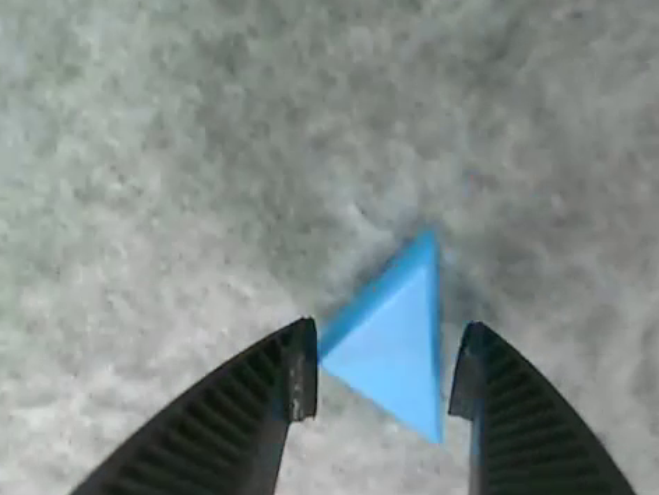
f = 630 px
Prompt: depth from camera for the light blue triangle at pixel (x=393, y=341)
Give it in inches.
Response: It's 4.8 inches away.

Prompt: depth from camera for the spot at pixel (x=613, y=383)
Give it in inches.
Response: Around 5.1 inches.

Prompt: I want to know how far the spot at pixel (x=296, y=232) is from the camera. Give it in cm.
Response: It's roughly 12.2 centimeters from the lens.

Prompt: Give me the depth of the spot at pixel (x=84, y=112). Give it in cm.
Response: Looks like 11.5 centimeters.

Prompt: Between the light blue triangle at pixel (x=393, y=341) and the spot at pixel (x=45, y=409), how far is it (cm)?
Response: Just about 8.2 centimeters.

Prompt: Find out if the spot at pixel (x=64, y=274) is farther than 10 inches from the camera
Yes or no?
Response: no

